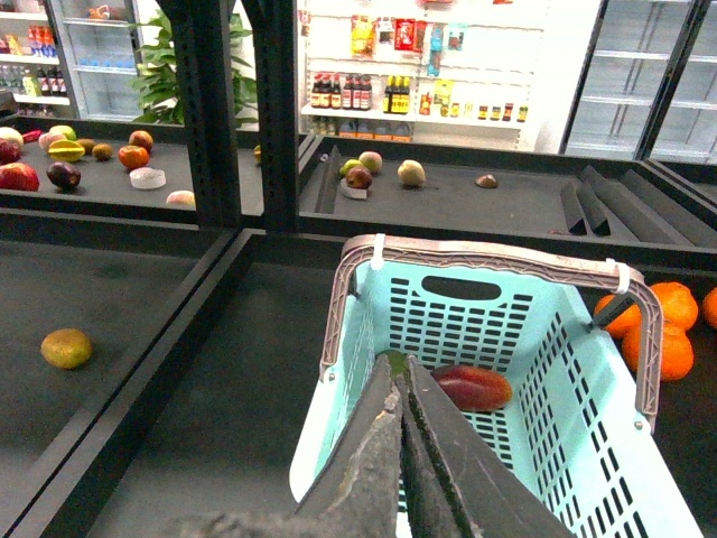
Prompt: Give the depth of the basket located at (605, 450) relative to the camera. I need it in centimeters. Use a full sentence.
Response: The camera sees the basket located at (605, 450) at a depth of 41.3 centimeters.

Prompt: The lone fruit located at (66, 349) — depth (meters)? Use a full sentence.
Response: The lone fruit located at (66, 349) lies at roughly 0.667 meters from the camera.

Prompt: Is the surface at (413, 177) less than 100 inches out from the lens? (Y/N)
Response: Y

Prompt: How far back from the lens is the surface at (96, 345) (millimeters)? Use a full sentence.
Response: The depth of the surface at (96, 345) is 727 millimeters.

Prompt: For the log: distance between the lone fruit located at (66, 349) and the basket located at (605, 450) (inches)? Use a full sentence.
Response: Taking depth into account, the lone fruit located at (66, 349) and the basket located at (605, 450) are 28.3 inches apart.

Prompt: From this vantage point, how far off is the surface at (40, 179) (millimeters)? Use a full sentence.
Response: In camera coordinates, the surface at (40, 179) has a depth of 1361 millimeters.

